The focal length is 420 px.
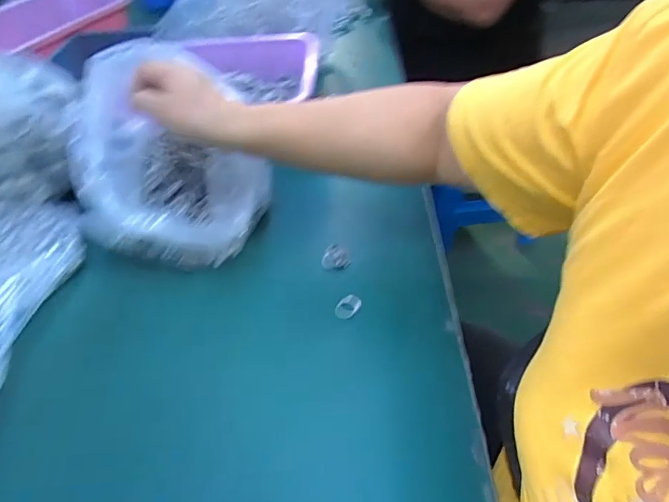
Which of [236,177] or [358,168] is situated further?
[236,177]

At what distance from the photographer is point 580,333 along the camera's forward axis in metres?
0.224

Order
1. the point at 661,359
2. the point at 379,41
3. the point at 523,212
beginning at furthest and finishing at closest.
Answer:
the point at 379,41 → the point at 523,212 → the point at 661,359

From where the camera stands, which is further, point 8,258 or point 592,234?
point 8,258

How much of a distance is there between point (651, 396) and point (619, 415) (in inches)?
0.79

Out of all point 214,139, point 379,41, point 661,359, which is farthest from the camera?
point 379,41

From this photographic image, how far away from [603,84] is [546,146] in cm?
4.7

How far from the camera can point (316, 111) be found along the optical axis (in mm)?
378

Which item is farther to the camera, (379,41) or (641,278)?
(379,41)

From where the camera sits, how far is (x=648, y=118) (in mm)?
194

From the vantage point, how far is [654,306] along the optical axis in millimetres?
187

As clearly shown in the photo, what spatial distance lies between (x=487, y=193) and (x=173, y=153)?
1.070 feet

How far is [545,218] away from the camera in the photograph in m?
0.320

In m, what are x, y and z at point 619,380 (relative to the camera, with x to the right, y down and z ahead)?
(0.139, 0.063, 0.204)

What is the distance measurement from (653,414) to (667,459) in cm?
1.8

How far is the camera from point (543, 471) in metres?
0.233

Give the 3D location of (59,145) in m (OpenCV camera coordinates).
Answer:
(-0.332, -0.127, 0.514)

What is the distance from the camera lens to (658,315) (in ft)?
0.608

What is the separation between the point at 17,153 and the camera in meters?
0.485

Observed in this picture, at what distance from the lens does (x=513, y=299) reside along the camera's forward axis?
1205 millimetres

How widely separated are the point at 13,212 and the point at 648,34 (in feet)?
1.997

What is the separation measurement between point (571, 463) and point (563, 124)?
0.604ft

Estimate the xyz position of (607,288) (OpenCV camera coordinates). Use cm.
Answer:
(13.7, 1.9, 21.1)
